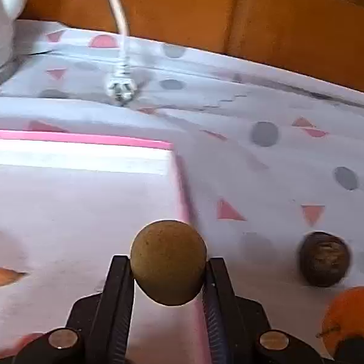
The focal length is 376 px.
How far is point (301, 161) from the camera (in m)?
0.36
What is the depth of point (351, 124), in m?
0.43
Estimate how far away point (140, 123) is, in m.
0.33
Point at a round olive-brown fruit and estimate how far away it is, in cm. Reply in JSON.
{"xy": [169, 263], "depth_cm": 10.8}
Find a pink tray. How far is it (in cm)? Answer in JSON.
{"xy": [58, 137], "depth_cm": 28.1}
